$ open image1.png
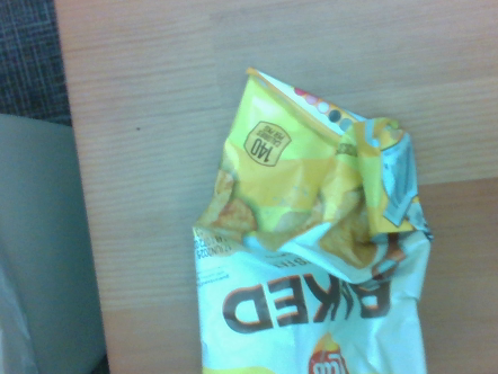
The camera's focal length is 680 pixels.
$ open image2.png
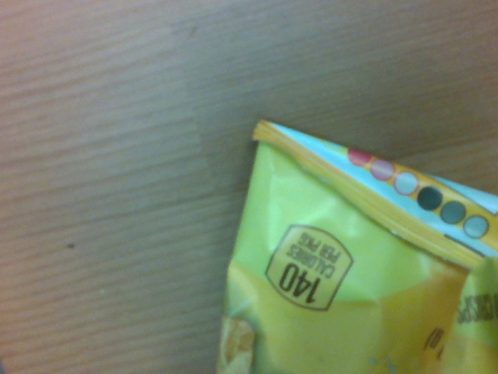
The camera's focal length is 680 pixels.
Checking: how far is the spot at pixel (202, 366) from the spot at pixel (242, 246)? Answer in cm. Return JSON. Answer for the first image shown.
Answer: {"answer_cm": 6.8}
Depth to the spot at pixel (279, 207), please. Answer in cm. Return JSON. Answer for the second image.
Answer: {"answer_cm": 13.7}
